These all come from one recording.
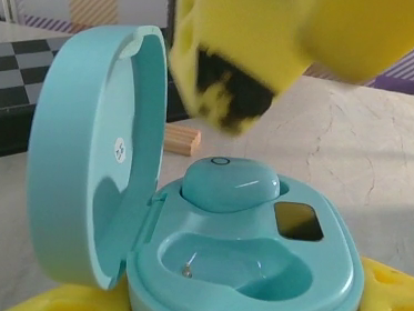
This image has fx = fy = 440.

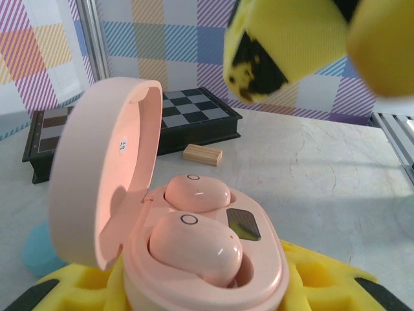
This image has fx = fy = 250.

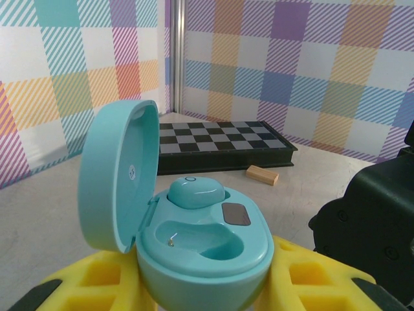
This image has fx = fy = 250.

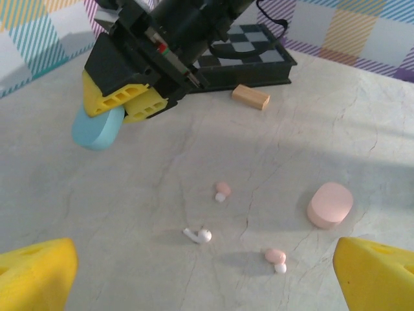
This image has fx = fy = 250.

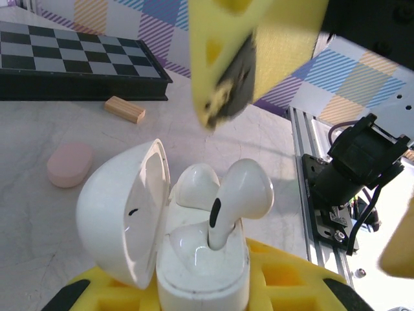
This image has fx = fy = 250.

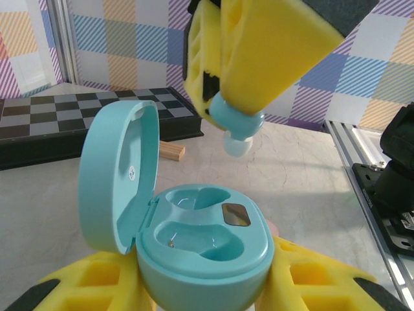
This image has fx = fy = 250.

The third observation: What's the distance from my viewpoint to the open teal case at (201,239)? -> 74 mm.
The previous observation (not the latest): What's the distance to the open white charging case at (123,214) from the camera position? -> 50 mm.
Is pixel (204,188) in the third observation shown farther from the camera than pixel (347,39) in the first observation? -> Yes.
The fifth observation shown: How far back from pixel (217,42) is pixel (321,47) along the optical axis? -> 44 mm.
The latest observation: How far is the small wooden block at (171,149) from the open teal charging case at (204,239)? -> 370 mm.
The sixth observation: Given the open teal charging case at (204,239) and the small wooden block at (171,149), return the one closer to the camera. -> The open teal charging case.
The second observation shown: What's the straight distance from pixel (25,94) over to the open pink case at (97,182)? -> 638 mm.
